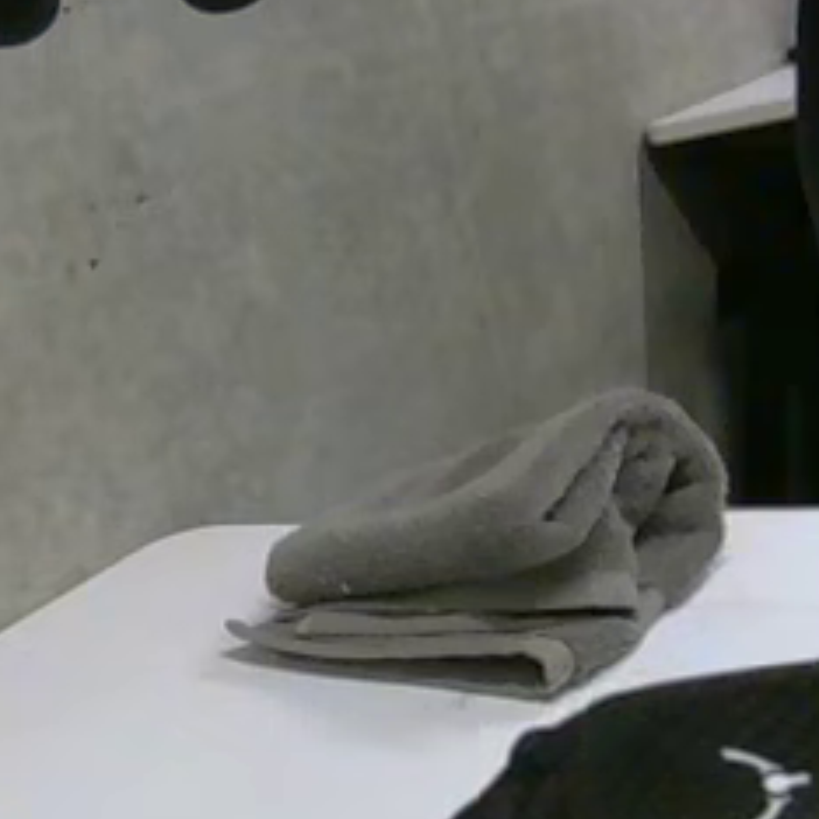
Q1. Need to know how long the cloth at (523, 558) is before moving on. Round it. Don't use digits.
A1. twenty-four centimetres

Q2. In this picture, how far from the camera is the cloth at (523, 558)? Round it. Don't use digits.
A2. sixty-five centimetres

